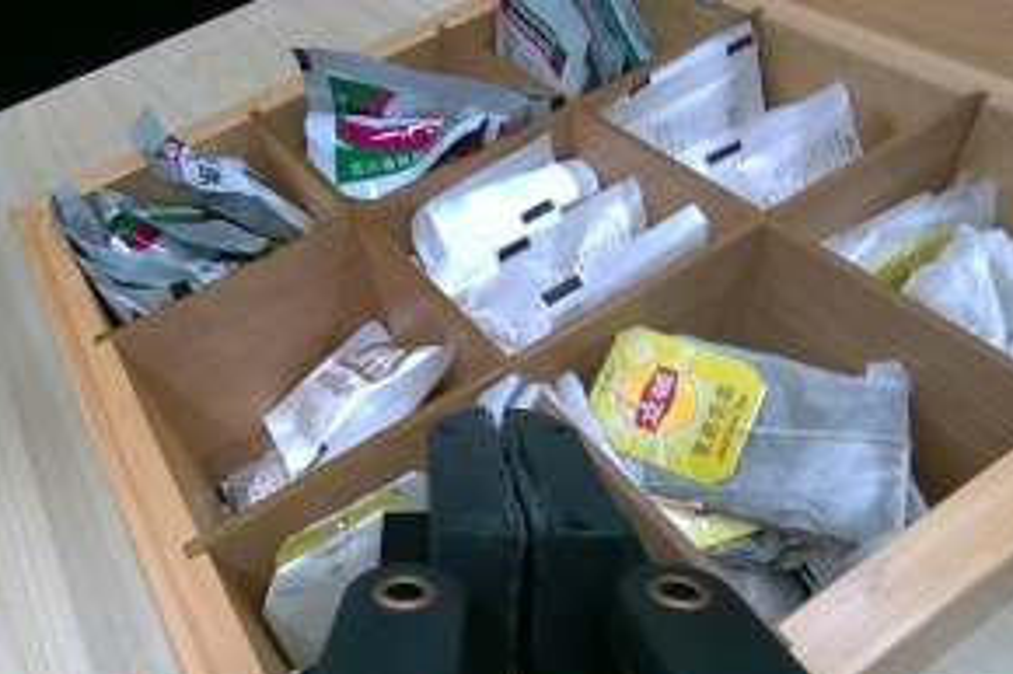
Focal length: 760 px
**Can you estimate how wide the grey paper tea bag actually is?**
3.4 cm

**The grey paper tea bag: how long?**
5.9 cm

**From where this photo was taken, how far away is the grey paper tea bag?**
15.0 cm

